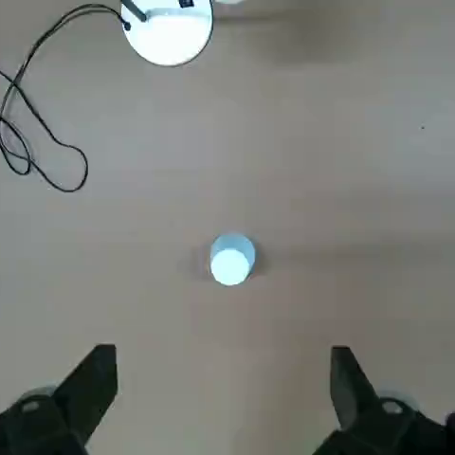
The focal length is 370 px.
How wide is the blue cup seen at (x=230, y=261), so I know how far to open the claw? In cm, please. Looks like 7 cm.
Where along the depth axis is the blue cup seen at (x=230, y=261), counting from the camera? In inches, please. It's roughly 22 in from the lens.
